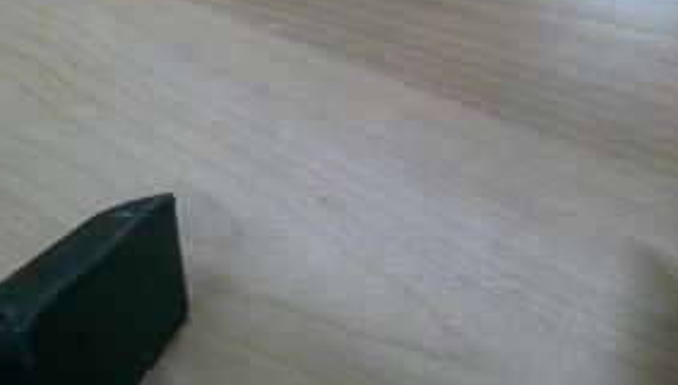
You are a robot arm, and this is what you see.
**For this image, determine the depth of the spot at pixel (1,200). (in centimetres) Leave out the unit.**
11.3

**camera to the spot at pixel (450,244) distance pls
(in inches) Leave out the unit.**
3.9

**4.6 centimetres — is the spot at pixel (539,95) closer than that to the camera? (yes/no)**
no

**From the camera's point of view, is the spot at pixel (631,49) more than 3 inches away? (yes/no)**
yes

